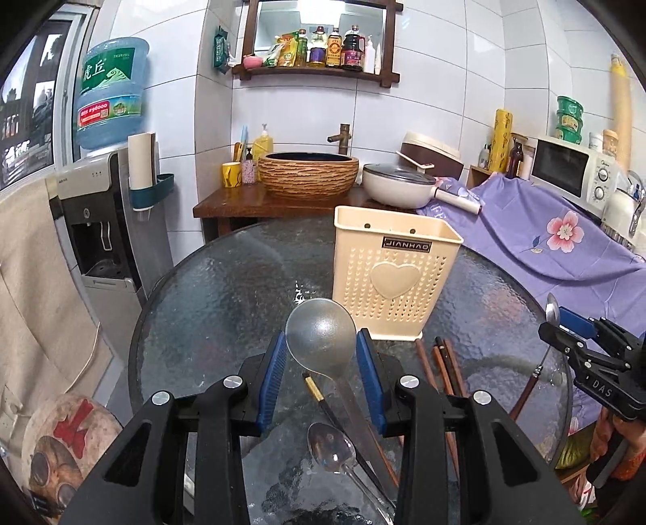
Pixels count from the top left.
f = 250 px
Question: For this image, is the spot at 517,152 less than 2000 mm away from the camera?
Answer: yes

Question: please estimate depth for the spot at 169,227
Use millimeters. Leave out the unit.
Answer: 850

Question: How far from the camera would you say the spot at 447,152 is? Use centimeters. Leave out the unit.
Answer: 90.8

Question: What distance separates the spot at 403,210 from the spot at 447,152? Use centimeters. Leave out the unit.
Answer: 41.0

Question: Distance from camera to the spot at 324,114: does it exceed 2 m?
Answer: no

